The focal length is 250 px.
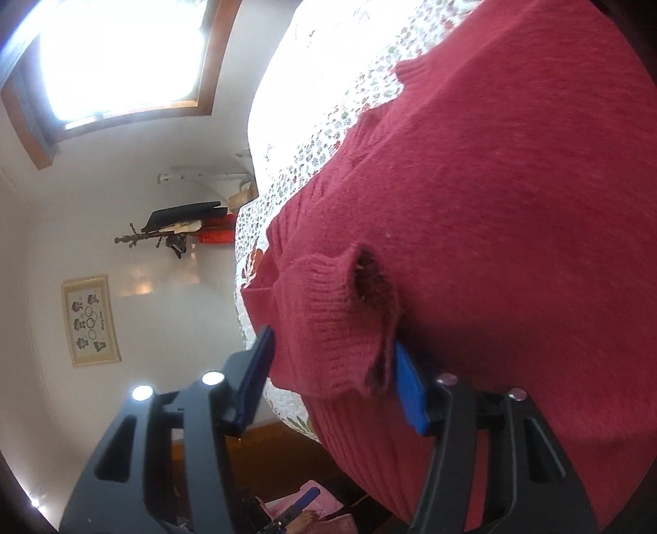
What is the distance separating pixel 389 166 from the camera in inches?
4.62

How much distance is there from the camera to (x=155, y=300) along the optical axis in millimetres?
1974

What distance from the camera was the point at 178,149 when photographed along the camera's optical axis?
1909mm

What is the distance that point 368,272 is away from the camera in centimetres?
12.1

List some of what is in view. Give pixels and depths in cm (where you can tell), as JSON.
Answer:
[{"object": "wall", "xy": [90, 321]}, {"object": "folded-in sleeve", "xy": [341, 321], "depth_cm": 12.6}]

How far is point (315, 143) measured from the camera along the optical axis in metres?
0.314

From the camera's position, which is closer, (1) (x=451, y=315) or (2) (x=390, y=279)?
(1) (x=451, y=315)

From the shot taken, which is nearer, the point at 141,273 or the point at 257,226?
the point at 257,226

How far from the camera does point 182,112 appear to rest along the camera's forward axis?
153.0 cm

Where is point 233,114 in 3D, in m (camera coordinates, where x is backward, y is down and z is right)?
(-1.744, -1.328, -0.832)

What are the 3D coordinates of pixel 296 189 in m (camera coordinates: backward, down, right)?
(-0.347, -0.114, -0.048)

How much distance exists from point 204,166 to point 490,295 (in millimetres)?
2856

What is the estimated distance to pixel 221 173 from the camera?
2.485m

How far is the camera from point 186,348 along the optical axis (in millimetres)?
2078

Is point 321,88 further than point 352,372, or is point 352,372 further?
point 321,88

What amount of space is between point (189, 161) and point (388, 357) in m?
2.767

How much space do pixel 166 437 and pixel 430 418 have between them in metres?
0.084

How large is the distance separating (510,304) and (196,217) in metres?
2.279
